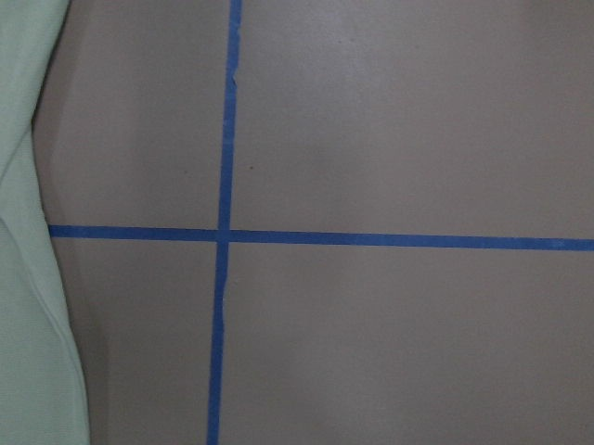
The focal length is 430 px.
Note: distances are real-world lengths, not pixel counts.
Tell me how far it is between the spot at pixel (x=302, y=103) and the spot at pixel (x=490, y=384). A rough figure will do. Answer in a sentence.
Going straight from the spot at pixel (x=302, y=103) to the spot at pixel (x=490, y=384) covers 28 cm.
camera to the spot at pixel (x=420, y=181) distance pls
A rough figure will do. Answer in a sentence.
The scene depth at the spot at pixel (x=420, y=181) is 36 cm.
Tell me the distance from the camera to the spot at pixel (x=490, y=384). A rough figure will do. Answer in a sentence.
The scene depth at the spot at pixel (x=490, y=384) is 36 cm.
How much distance lies between the spot at pixel (x=420, y=181) and the spot at pixel (x=288, y=204), point to point? A rough figure will do. Answer in a sentence.
The segment joining the spot at pixel (x=420, y=181) and the spot at pixel (x=288, y=204) has a length of 11 cm.
At what distance from the camera does the spot at pixel (x=28, y=378) appear? A rough figure will do. Answer in a sentence.
The spot at pixel (x=28, y=378) lies at roughly 34 cm from the camera.
How far back from the lens is the spot at pixel (x=302, y=103)? A rough figure will do. Answer in a sentence.
The depth of the spot at pixel (x=302, y=103) is 36 cm.
What's the depth to the spot at pixel (x=35, y=212)? A rough figure will do. Answer in a sentence.
The spot at pixel (x=35, y=212) lies at roughly 34 cm from the camera.
how far is it the spot at pixel (x=35, y=212) to the spot at pixel (x=28, y=378)
A rough figure will do. Answer in a sentence.
Measured in 3D, the distance from the spot at pixel (x=35, y=212) to the spot at pixel (x=28, y=378) is 13 cm.
